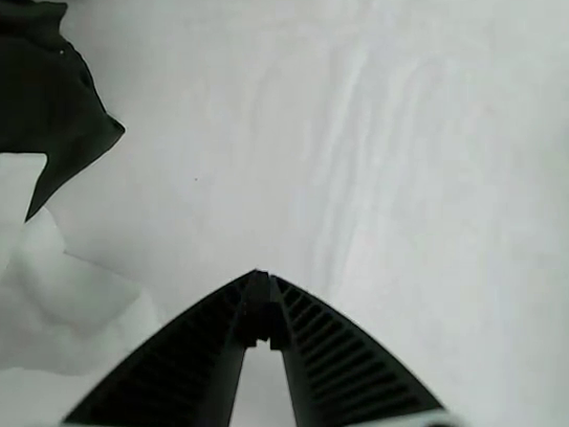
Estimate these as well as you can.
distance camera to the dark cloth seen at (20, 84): 0.156 metres.
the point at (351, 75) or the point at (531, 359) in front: The point at (351, 75).
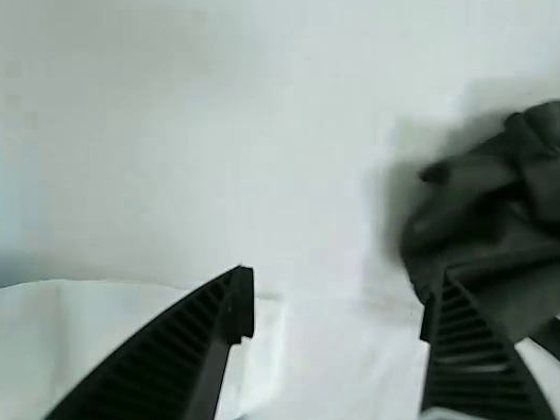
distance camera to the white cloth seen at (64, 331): 0.223 metres.
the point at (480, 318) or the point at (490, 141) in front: The point at (480, 318).
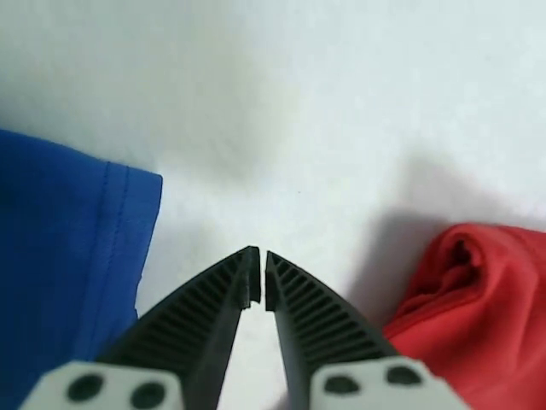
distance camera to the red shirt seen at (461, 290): 0.121 metres.
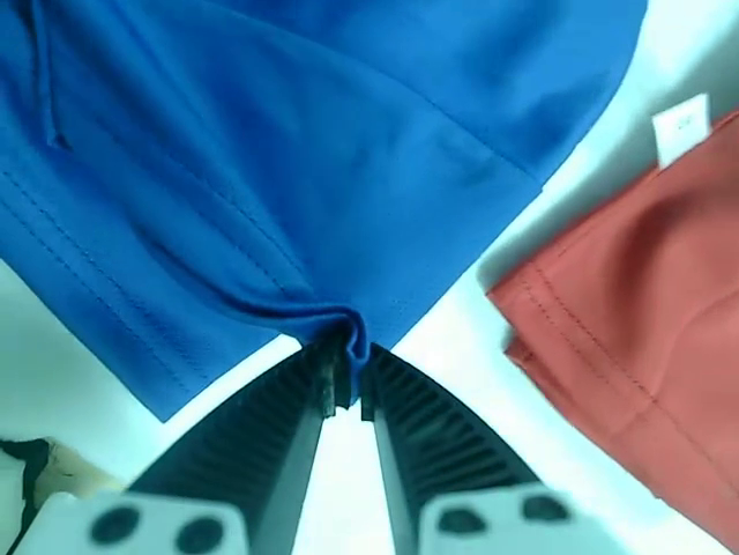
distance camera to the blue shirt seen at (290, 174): 0.145 metres.
